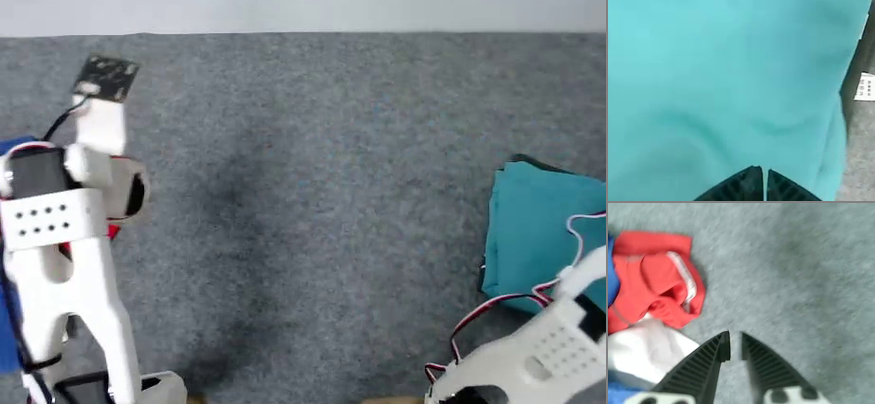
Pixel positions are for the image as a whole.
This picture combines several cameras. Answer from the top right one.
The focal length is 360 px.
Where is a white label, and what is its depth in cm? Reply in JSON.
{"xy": [869, 87], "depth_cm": 20.0}
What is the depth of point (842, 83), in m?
0.200
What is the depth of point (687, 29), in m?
0.179
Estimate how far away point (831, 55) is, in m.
0.192
